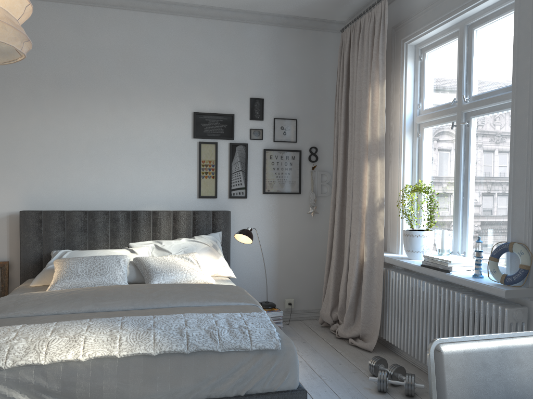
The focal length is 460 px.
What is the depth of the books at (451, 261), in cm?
290.1
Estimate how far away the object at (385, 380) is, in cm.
282.8
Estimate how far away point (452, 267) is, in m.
2.899
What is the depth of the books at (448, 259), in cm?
289.6
